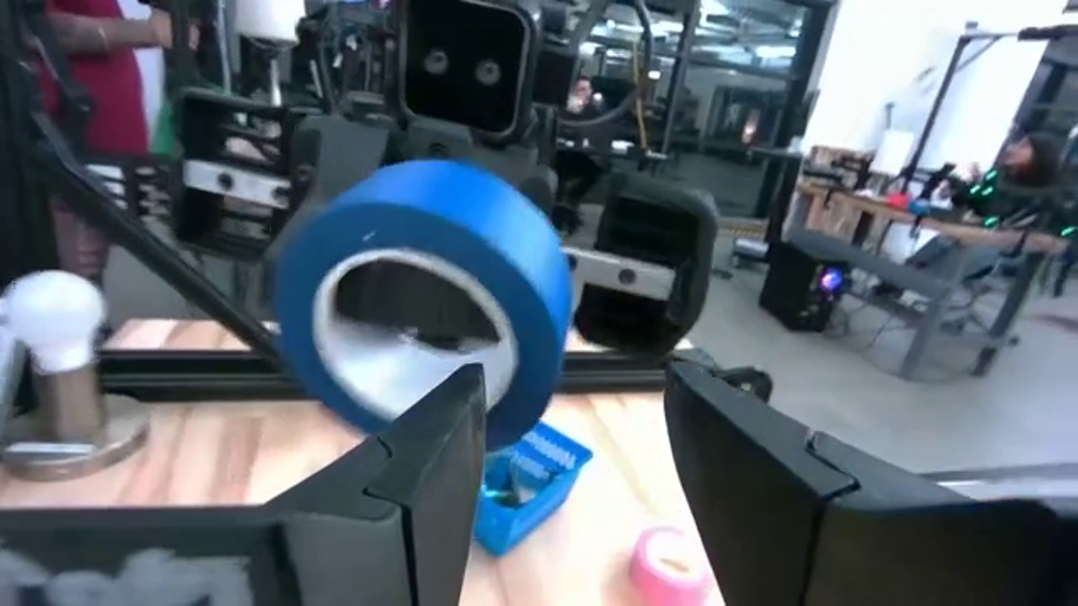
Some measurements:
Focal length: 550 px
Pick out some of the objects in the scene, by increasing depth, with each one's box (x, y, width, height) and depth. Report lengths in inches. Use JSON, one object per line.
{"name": "white light bulb", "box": [5, 271, 101, 103], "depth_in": 15.9}
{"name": "pink tape roll", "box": [630, 527, 81, 79], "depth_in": 15.9}
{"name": "metal lamp base", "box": [0, 394, 150, 87], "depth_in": 16.5}
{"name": "wooden workbench", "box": [0, 320, 694, 286], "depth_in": 18.5}
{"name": "blue plastic basket", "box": [475, 423, 118, 133], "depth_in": 19.1}
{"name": "black computer tower", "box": [758, 242, 91, 90], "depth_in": 133.4}
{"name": "wooden workbench", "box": [797, 182, 271, 72], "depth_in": 147.9}

